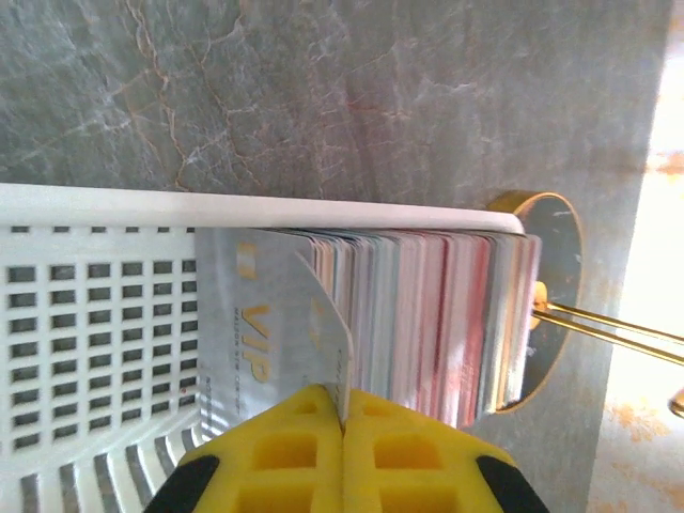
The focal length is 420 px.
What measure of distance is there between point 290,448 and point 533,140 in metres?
0.28

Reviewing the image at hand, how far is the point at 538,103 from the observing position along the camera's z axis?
280 mm

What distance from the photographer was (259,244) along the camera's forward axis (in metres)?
0.12

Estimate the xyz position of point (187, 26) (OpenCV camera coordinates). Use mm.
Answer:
(-52, -74, 135)

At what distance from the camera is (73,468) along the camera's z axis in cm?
13.4

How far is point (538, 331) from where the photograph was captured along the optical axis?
11.72 inches

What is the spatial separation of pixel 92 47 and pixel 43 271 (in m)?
0.07

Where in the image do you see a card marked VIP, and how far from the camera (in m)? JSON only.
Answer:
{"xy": [241, 321], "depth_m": 0.132}

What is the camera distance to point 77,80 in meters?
0.12

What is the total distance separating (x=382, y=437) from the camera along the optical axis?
0.07 metres

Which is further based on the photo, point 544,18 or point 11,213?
point 544,18

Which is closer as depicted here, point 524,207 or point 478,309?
point 478,309

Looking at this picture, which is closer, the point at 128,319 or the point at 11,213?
the point at 11,213

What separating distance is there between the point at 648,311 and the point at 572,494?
0.767 ft

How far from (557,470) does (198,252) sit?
1.530 ft

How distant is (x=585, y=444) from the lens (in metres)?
0.49

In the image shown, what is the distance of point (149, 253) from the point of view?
0.14 m

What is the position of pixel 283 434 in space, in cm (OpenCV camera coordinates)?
(-1.1, 3.1, 7.1)
